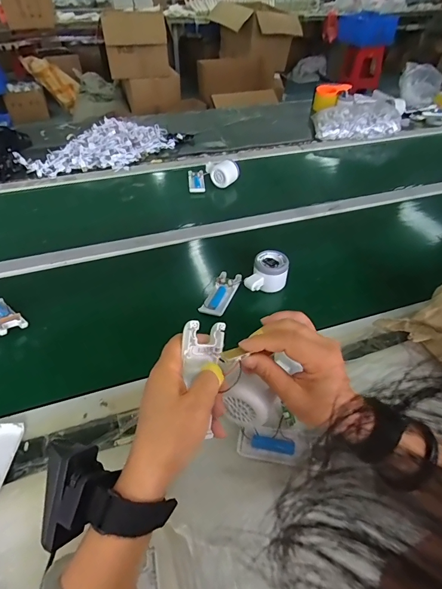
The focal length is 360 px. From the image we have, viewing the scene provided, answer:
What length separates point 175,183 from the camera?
0.908 meters

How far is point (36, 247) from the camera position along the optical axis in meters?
0.738

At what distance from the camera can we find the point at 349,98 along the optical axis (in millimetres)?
1269

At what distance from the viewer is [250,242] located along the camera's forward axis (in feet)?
2.850

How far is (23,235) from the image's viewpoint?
2.476 ft

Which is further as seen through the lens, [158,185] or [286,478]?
[158,185]

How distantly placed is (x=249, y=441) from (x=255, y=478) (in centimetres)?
4.0

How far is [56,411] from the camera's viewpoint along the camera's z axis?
0.454 m

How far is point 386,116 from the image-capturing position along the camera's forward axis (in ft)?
3.542

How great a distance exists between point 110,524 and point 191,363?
0.132m

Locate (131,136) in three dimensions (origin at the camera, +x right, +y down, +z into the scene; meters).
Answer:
(-0.262, -0.460, 1.039)

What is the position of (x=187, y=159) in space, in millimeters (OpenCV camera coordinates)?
(-95, -387, 1022)

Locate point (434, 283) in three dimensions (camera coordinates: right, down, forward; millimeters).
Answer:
(658, -34, 1099)

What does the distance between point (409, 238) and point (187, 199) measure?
26.27 inches

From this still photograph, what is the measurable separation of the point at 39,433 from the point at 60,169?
74.4 centimetres

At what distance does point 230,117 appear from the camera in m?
1.327

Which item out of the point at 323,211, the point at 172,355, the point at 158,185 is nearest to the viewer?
the point at 172,355

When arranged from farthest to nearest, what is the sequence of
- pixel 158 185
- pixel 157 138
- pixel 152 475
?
pixel 157 138, pixel 158 185, pixel 152 475

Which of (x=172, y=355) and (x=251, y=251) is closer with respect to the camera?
(x=172, y=355)

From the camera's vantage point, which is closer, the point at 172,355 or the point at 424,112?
the point at 172,355

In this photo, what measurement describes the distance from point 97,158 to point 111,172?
5.3cm

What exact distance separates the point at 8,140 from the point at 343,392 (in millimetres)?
1186

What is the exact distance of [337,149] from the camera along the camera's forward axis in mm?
1099
